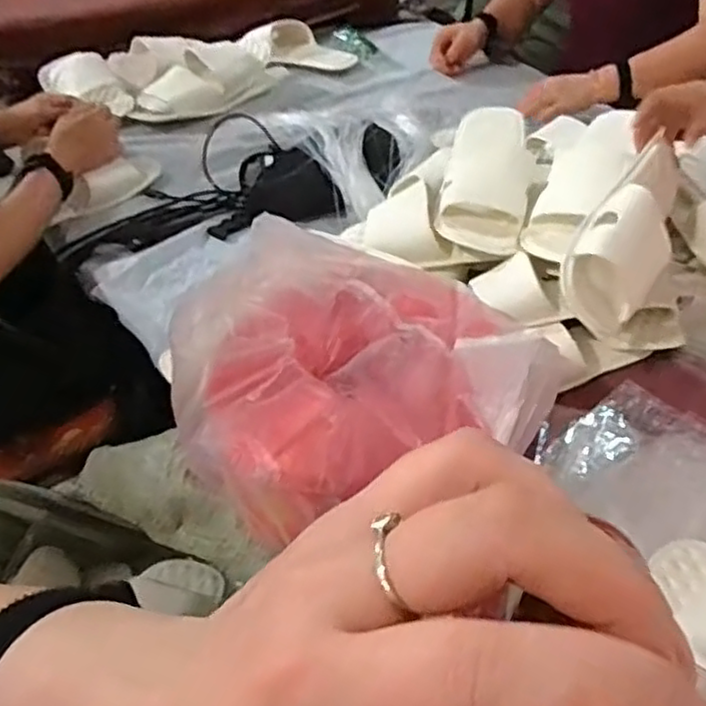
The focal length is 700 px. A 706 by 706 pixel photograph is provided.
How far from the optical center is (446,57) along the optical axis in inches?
58.03

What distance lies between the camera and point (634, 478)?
642 millimetres

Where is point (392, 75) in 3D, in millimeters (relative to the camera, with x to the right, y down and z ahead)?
(87, -554, 1480)

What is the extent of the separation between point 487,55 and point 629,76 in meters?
0.384

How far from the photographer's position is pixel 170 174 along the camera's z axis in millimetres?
1195

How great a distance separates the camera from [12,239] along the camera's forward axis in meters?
0.994

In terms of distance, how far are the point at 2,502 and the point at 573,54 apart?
4.504 ft

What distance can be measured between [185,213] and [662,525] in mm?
770

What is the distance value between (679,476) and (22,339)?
0.918m

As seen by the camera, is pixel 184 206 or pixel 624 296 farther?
pixel 184 206

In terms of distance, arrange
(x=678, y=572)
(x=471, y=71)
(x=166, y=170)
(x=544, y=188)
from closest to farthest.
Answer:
(x=678, y=572) < (x=544, y=188) < (x=166, y=170) < (x=471, y=71)

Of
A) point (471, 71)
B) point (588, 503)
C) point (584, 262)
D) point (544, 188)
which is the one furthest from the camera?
point (471, 71)

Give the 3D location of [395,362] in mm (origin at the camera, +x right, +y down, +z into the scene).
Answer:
(39, 10, 619)

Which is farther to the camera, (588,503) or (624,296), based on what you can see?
(624,296)

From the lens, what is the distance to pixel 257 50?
147.4 cm

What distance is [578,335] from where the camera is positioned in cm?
80.0

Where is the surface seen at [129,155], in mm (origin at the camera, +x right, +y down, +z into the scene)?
(-335, -296, 1157)

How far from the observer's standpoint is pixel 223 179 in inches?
43.02

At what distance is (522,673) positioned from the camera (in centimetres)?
9.9

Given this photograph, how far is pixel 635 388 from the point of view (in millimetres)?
750

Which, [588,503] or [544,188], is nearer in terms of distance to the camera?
[588,503]

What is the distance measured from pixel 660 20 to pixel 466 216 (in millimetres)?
779

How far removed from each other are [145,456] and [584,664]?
649 millimetres
